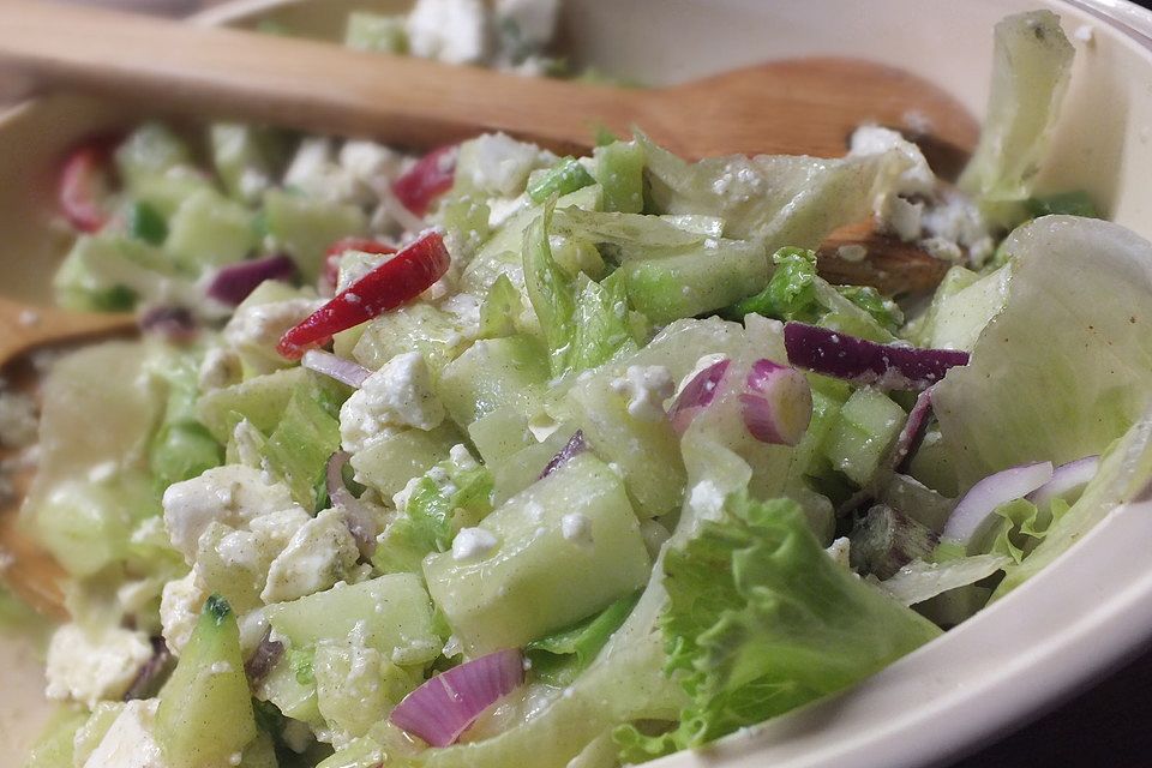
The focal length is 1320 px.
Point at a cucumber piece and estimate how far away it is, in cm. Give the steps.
Position in the image: (544, 562)
Endpoints: (450, 624), (630, 504)
Size in the image = sqrt((630 - 450)^2 + (624 - 504)^2) = 216 px
Actual size: about 3.1 cm
Distance from the camera = focal length * actual size / size in the image = 1320 * 3.1 / 216 = 18.9 cm
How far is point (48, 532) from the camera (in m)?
0.29
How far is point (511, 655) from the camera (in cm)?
19.0
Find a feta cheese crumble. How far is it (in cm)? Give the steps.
Position in the image: (390, 402)
Endpoints: (340, 436), (431, 376)
Size in the image = sqrt((431 - 340)^2 + (436 - 376)^2) = 109 px
Actual size: about 1.8 cm
Distance from the camera = focal length * actual size / size in the image = 1320 * 1.8 / 109 = 21.8 cm
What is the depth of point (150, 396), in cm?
29.6
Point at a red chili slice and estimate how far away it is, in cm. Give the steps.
Position in the image: (372, 294)
Endpoints: (280, 353), (445, 247)
Size in the image = sqrt((445 - 280)^2 + (353 - 247)^2) = 196 px
Actual size: about 3.4 cm
Distance from the camera = focal length * actual size / size in the image = 1320 * 3.4 / 196 = 22.9 cm
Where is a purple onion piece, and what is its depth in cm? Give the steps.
Position in the image: (868, 359)
Endpoints: (784, 342), (966, 364)
Size in the image = sqrt((966 - 784)^2 + (364 - 342)^2) = 183 px
Actual size: about 2.8 cm
Distance from the camera = focal length * actual size / size in the image = 1320 * 2.8 / 183 = 20.2 cm
